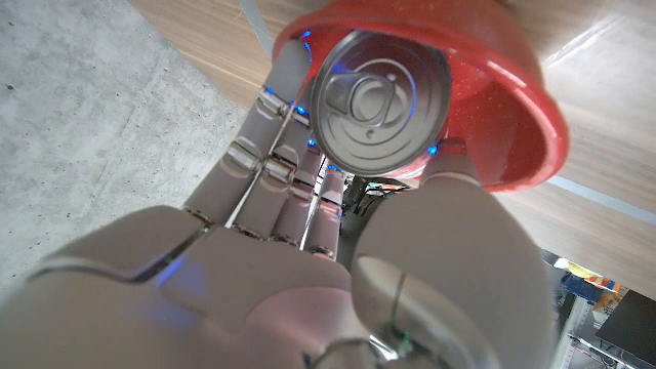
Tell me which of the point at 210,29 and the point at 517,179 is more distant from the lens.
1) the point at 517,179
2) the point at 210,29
2)
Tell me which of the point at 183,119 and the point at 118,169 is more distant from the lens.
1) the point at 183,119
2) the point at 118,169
1)
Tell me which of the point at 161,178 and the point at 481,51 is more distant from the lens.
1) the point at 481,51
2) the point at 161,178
2)
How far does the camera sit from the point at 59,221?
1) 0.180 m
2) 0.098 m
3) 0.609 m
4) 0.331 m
4)
